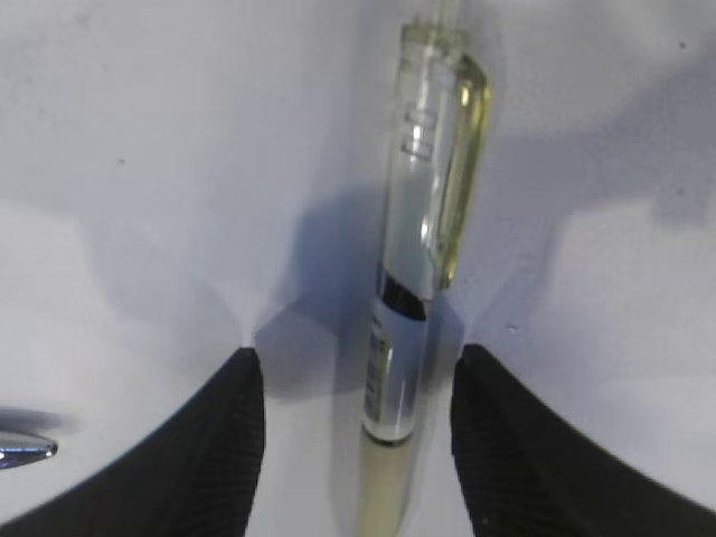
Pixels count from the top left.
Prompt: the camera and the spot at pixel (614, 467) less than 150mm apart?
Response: Yes

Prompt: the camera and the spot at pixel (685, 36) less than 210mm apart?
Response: Yes

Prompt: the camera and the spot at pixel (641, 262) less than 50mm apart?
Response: No

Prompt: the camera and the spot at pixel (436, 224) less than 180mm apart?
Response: Yes

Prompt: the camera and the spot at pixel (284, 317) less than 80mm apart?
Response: No

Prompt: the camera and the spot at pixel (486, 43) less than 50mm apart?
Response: No

